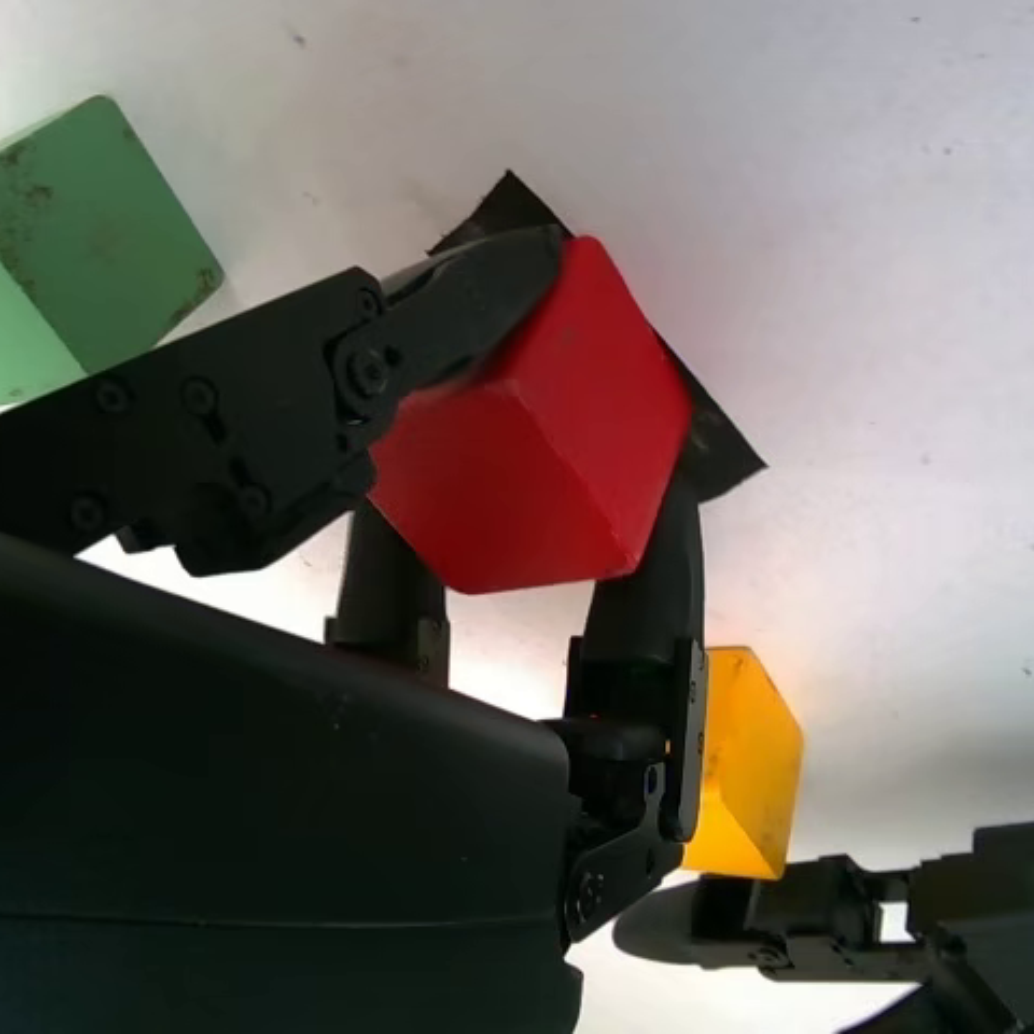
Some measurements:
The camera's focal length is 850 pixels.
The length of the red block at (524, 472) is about 6.3 centimetres.
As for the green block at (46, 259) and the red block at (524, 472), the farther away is the green block.
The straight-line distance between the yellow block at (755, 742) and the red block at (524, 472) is 13.1 centimetres.
